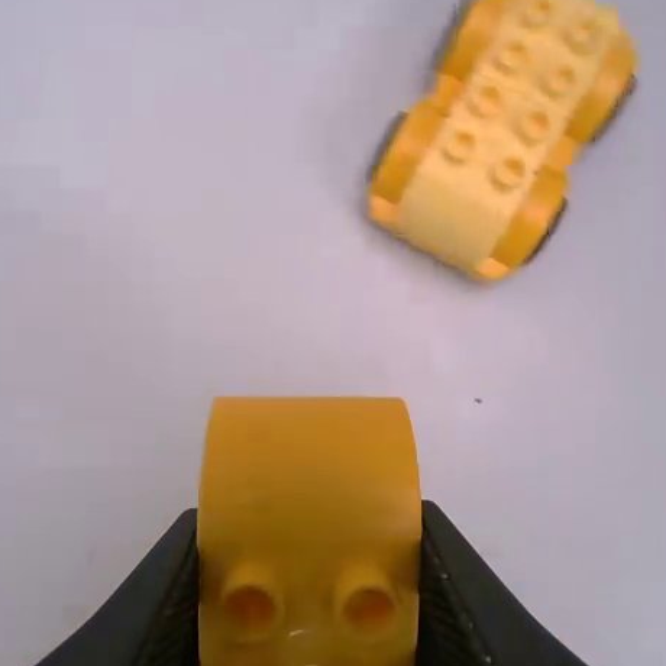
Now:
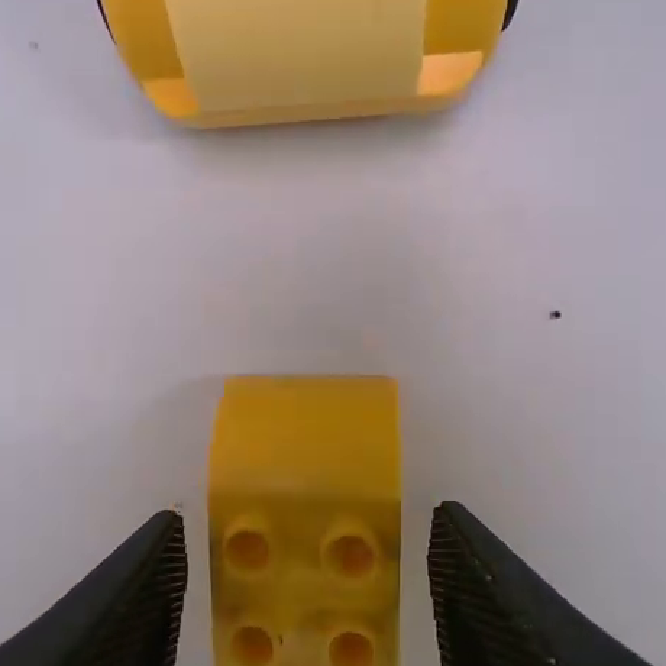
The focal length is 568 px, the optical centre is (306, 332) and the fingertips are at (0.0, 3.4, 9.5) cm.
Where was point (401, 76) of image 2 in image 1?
[474, 258]
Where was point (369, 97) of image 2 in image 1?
[459, 257]
